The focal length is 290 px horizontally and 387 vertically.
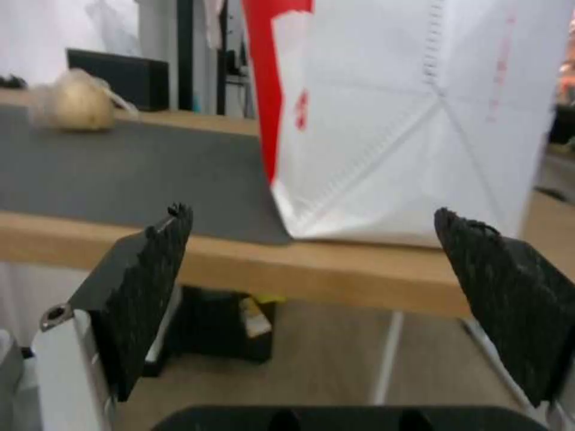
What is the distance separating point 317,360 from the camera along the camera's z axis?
128.0 cm

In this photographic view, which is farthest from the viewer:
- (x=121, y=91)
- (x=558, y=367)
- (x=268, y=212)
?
(x=121, y=91)

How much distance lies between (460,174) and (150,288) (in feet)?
0.731

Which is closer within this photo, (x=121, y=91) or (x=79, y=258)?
(x=79, y=258)

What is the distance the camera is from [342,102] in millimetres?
216

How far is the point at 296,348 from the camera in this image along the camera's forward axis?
1.315m

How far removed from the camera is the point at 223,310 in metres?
1.330

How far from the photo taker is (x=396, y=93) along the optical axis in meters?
0.213

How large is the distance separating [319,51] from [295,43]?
0.020m

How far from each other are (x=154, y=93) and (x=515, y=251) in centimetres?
81.9

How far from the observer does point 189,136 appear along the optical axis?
54.1cm

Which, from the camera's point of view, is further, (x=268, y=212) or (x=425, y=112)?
(x=268, y=212)

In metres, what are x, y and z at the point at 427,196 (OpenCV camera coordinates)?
(0.107, -0.011, 0.224)

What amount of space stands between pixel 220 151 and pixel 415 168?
12.76 inches

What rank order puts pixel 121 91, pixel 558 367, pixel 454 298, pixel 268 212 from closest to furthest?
pixel 558 367
pixel 454 298
pixel 268 212
pixel 121 91

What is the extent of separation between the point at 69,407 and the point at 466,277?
0.384ft

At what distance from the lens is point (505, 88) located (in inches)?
8.46

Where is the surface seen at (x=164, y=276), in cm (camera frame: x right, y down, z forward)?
(-4.4, 1.6, 10.2)

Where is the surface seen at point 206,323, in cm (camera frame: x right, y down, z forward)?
(-35.5, 34.9, 125.4)

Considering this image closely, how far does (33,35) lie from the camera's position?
81.4 cm

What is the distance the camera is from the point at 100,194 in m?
0.279

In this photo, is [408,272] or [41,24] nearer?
[408,272]

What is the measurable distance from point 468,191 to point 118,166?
373mm
